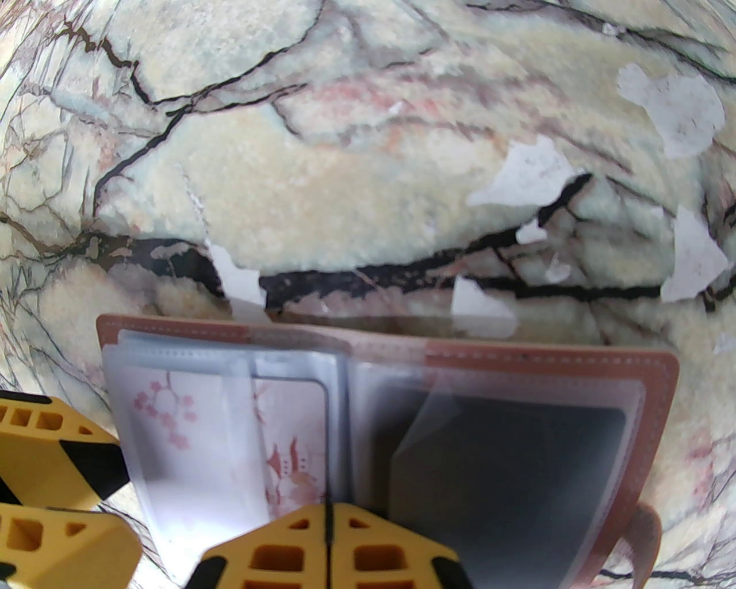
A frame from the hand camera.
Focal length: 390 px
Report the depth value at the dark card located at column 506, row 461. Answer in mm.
70 millimeters

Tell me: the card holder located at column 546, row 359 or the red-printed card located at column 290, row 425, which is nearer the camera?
the card holder

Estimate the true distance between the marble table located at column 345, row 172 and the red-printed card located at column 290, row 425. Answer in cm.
6.1 centimeters

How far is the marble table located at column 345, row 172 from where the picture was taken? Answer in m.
0.088 meters

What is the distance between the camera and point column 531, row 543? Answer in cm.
6.9 centimeters

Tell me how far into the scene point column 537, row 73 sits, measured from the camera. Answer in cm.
6.7 centimeters

